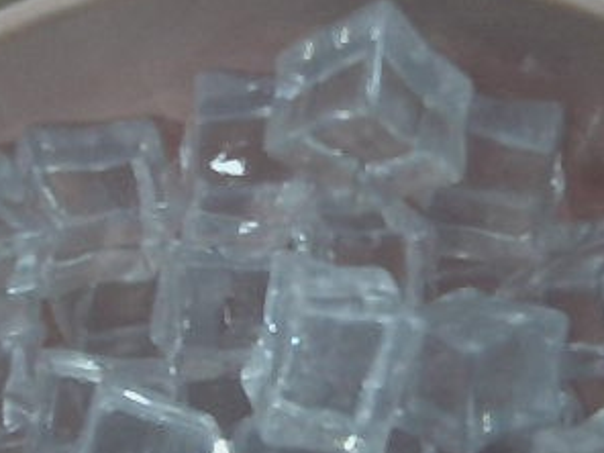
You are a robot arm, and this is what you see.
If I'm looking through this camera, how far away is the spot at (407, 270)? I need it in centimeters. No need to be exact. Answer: 15 cm
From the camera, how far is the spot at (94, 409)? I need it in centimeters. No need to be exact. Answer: 15 cm
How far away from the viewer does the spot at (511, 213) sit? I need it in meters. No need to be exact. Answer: 0.16 m
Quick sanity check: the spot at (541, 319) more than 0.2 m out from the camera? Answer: no
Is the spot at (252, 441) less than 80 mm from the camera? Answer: no
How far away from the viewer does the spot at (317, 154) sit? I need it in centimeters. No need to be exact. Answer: 15 cm
